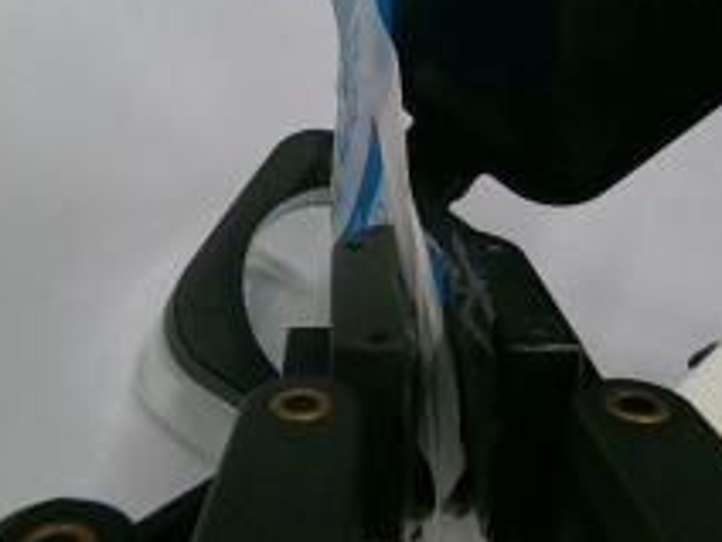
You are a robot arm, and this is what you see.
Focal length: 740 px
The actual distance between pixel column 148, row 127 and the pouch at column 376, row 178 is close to seven inches.
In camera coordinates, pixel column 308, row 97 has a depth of twelve inches.
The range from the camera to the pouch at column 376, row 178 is five inches.
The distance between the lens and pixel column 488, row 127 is seven inches.
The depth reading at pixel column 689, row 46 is six inches.
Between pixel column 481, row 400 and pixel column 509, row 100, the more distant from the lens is pixel column 509, row 100.
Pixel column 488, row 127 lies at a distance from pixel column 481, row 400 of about five inches.
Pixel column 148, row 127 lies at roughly ten inches from the camera.
